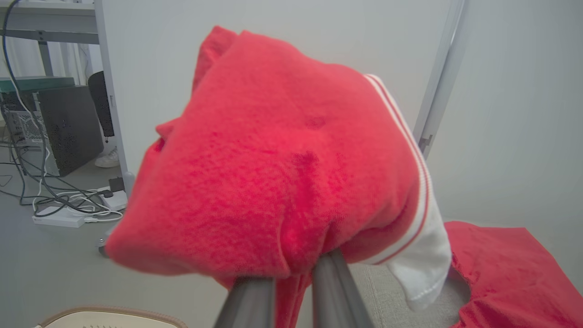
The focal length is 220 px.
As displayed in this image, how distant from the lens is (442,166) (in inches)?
28.16

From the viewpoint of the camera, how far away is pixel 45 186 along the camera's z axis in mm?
1013

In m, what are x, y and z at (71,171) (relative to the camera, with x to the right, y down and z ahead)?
(-1.221, 0.040, 1.220)

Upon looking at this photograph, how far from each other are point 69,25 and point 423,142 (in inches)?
46.23

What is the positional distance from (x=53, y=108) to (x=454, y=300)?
1649mm

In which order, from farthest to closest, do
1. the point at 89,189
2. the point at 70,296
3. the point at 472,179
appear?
the point at 89,189 > the point at 472,179 > the point at 70,296

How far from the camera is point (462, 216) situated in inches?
30.57

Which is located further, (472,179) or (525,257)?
(472,179)

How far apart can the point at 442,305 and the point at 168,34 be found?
32.19 inches

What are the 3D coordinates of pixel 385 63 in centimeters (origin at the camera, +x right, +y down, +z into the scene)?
(26.7, -28.0, 61.3)

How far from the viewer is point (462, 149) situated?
2.264 feet

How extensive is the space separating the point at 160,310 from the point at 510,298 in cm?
69.6

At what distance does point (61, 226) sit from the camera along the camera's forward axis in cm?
80.5

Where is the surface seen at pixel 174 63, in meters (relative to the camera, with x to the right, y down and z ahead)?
(-0.328, -0.288, 0.634)

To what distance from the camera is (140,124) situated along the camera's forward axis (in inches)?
27.75

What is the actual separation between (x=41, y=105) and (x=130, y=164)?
70.3cm

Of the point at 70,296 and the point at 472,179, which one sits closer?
the point at 70,296

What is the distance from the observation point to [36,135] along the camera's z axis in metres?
1.023

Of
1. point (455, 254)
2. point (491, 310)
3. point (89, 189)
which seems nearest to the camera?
point (491, 310)

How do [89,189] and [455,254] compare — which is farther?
[89,189]

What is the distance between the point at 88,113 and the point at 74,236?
956 mm

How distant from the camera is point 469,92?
629 mm

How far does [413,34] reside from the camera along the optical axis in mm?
583
